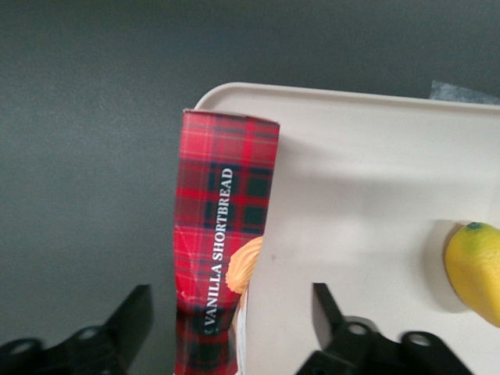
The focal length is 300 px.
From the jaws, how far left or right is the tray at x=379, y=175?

Right by 11.4 cm

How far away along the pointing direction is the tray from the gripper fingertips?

About 8.7 cm

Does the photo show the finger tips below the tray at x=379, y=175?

Yes

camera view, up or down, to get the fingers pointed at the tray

Up

